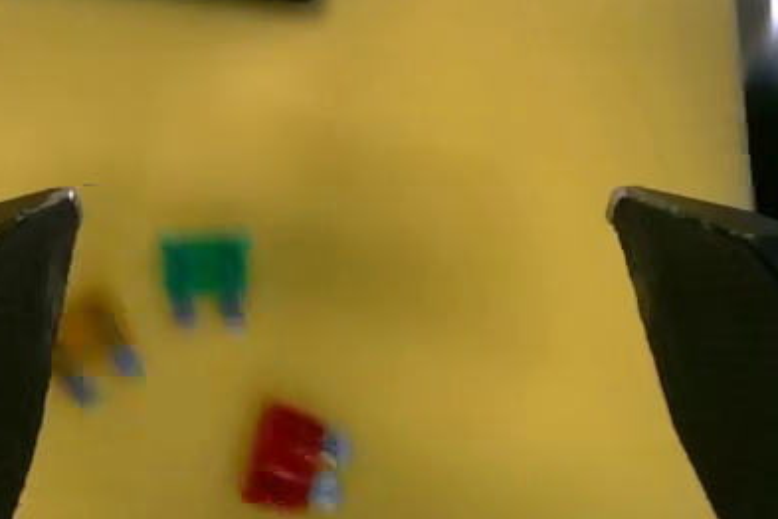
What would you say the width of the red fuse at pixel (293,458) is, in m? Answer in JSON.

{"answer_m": 0.018}

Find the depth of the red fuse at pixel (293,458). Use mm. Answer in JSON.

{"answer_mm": 146}

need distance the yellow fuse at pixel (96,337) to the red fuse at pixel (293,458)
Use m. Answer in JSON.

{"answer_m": 0.044}

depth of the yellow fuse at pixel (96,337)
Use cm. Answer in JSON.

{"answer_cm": 15.3}

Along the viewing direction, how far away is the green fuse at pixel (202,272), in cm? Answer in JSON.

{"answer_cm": 16.2}

